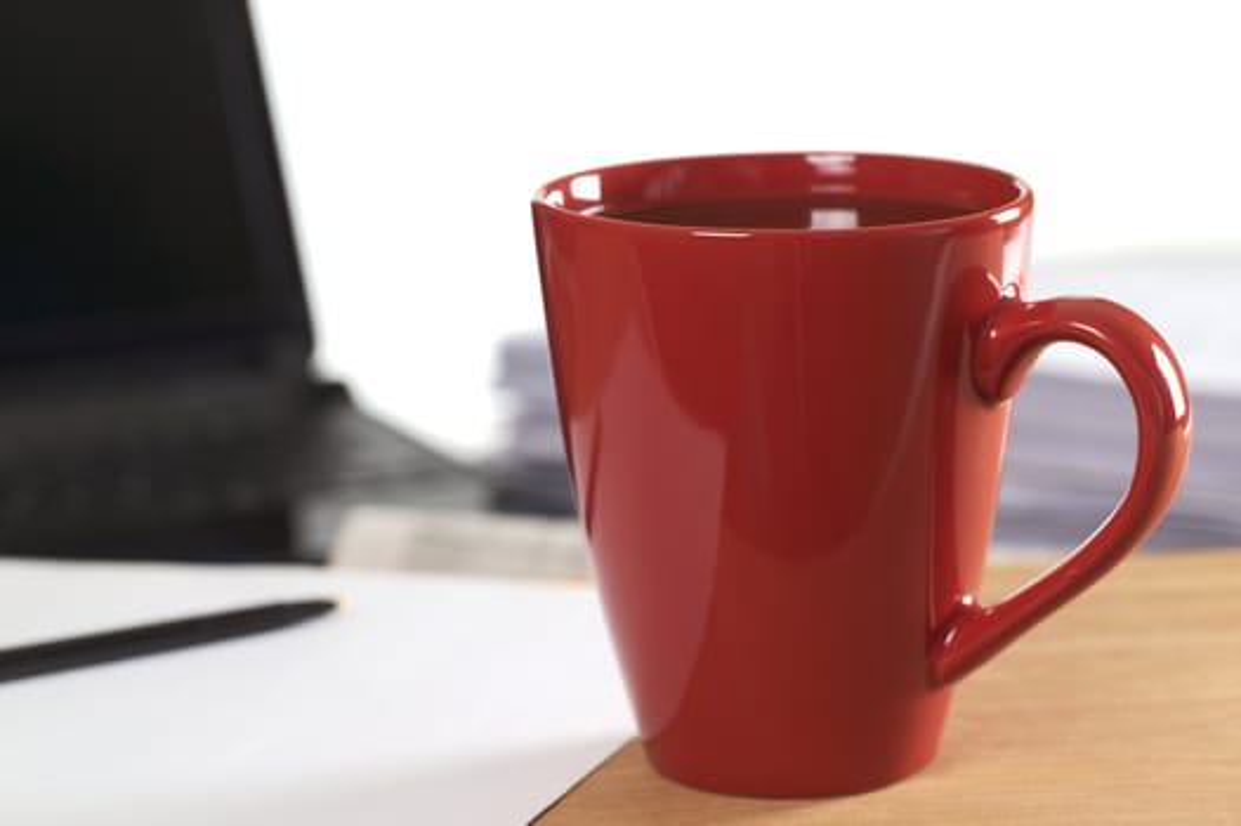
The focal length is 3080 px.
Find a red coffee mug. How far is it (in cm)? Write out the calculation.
Position in the image: (812, 447)
Edge pixels: (798, 154), (831, 791)
Size in pixels = sqrt((831 - 798)^2 + (791 - 154)^2) = 638 px
True size ≈ 11.4 cm
Depth = focal length * true size / size in pixels = 3080 * 11.4 / 638 = 55.0 cm
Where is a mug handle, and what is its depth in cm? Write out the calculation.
Position in the image: (1147, 473)
Edge pixels: (963, 676), (1124, 307)
Size in pixels = sqrt((1124 - 963)^2 + (676 - 307)^2) = 403 px
True size ≈ 7.0 cm
Depth = focal length * true size / size in pixels = 3080 * 7.0 / 403 = 53.5 cm
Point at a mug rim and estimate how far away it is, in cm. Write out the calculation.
Position in the image: (824, 161)
Edge pixels: (536, 189), (1032, 189)
Size in pixels = 1032 - 536 = 496 px
True size ≈ 9.4 cm
Depth = focal length * true size / size in pixels = 3080 * 9.4 / 496 = 58.4 cm
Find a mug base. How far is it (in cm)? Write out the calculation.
Position in the image: (791, 777)
Edge pixels: (661, 775), (933, 761)
Size in pixels = sqrt((933 - 661)^2 + (775 - 761)^2) = 272 px
True size ≈ 5.0 cm
Depth = focal length * true size / size in pixels = 3080 * 5.0 / 272 = 56.6 cm
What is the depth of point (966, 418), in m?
0.547
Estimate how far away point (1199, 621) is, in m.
0.648
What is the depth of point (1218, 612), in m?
0.653
